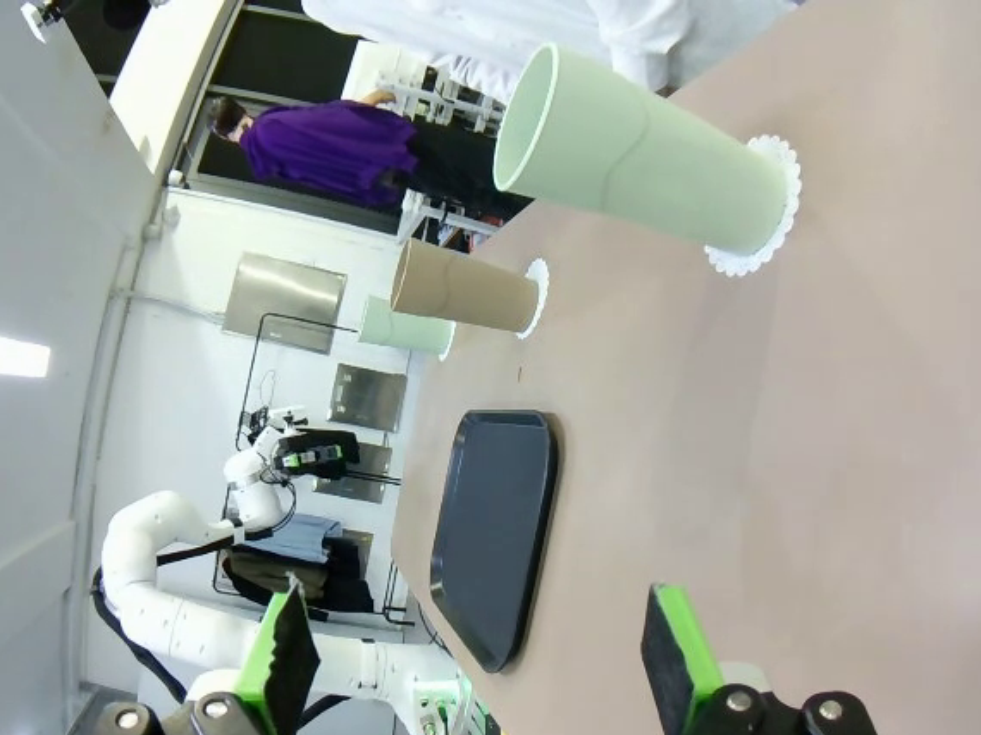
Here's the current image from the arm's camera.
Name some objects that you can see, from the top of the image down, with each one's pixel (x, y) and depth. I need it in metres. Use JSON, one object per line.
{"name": "light green cup", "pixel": [575, 133], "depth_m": 0.274}
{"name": "white paper doily", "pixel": [777, 148], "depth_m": 0.328}
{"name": "white paper doily", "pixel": [537, 271], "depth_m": 0.711}
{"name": "brown cup", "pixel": [434, 281], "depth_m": 0.648}
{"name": "black tray", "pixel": [501, 475], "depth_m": 0.690}

